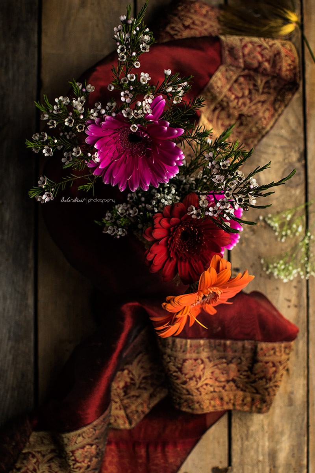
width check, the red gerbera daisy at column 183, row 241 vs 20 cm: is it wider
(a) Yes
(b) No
b
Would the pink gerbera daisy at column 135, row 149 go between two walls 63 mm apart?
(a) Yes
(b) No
b
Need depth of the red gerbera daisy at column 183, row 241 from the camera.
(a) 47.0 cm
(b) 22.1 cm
a
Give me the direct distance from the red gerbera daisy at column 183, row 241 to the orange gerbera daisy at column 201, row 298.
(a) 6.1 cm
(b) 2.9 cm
a
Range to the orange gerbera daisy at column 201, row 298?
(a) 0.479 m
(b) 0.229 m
a
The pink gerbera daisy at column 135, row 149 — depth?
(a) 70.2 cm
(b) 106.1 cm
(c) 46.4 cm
c
